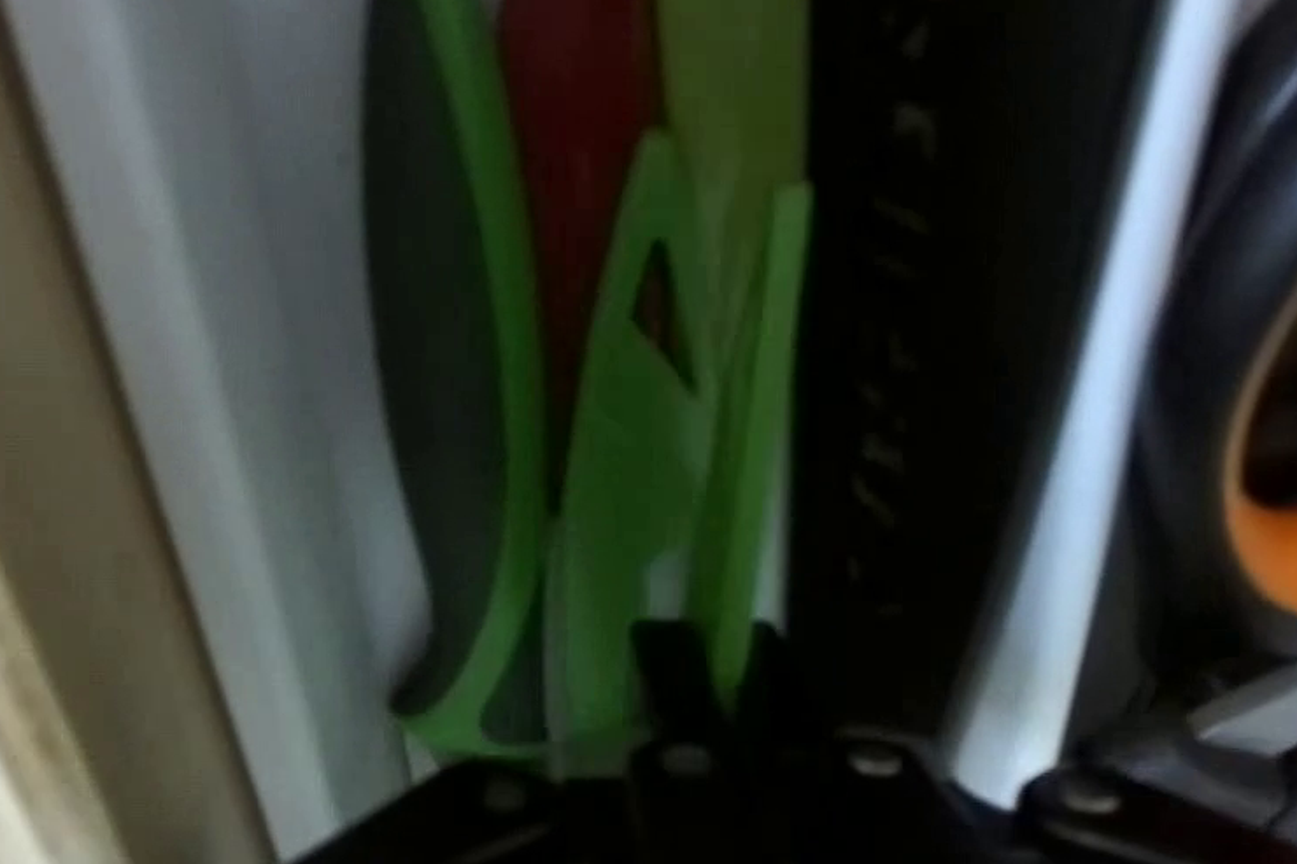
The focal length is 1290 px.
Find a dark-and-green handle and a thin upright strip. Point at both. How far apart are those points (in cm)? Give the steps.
Dark-and-green handle: at (454, 333), depth ≈ 15.4 cm
Thin upright strip: at (747, 470), depth ≈ 14.9 cm
Offset across the image ≈ 3.8 cm
Depth offset = 15.4 − 14.9 = 0.5 cm
Total distance = √(offset across the image² + depth offset²) = √(3.8² + 0.5²) = 3.8 cm
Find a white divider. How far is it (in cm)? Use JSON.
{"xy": [1103, 367], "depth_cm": 12.9}
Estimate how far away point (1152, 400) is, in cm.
13.0
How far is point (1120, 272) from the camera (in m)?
0.123
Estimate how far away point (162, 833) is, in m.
0.110
